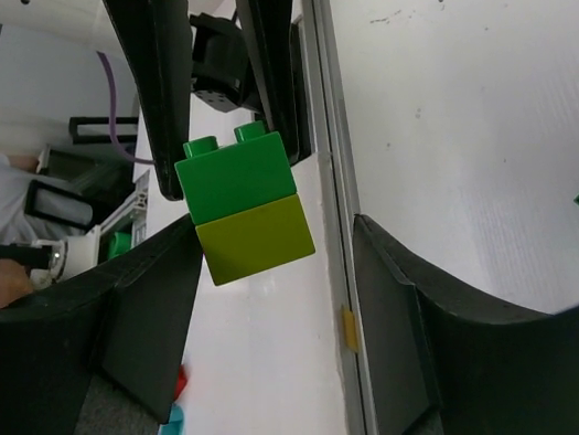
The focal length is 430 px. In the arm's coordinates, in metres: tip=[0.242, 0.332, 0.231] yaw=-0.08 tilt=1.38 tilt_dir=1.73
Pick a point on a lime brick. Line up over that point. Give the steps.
Lime brick: pixel (257, 236)
Where the gripper would land: (540, 280)
Error right in the image ≈ 0.012 m, ignoring height (the point only appears left of the landing spot because of the viewpoint)
Error up in the image ≈ -0.010 m, ignoring height (the point only appears above the landing spot because of the viewpoint)
Image right, in the arm's axes = (cos(yaw), sin(yaw)) = (cos(-0.08), sin(-0.08)) = (0.997, -0.080)
Image up, in the arm's axes = (-sin(yaw), cos(yaw)) = (0.080, 0.997)
Move = error right * image right + error up * image up = 0.012 * (0.997, -0.080) + (-0.010) * (0.080, 0.997) = (0.011, -0.011) m
Goal = tip + move = (0.242, 0.332) + (0.011, -0.011) = (0.253, 0.321) m
Distance to move = sqrt(0.011^2 + (-0.011)^2) = 0.016 m
Lined up before the move (within 0.02 m)? 0.016 < 0.02, so yes
